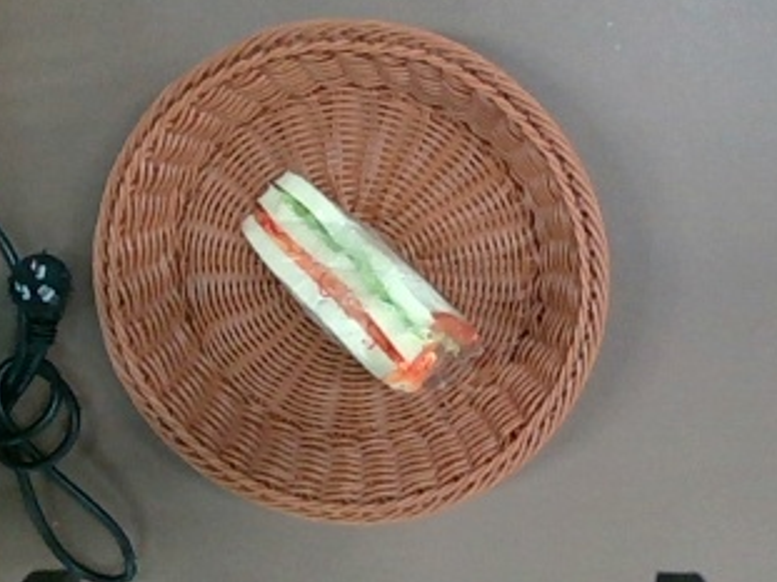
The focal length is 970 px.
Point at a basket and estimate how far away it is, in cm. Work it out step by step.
Location: (193, 390)
Endpoints: (96, 272), (608, 272)
Apparent size = 608 - 96 = 512 px
Actual size ~ 28.9 cm
Depth = focal length * actual size / apparent size = 970 * 28.9 / 512 = 54.8 cm
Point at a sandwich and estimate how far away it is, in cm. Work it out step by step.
Location: (358, 283)
Endpoints: (318, 319), (387, 247)
Apparent size = sqrt((387 - 318)**2 + (319 - 247)**2) = 100 px
Actual size ~ 5.2 cm
Depth = focal length * actual size / apparent size = 970 * 5.2 / 100 = 50.4 cm
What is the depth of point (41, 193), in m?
0.594
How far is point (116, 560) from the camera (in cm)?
64.9
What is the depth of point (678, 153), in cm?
58.7
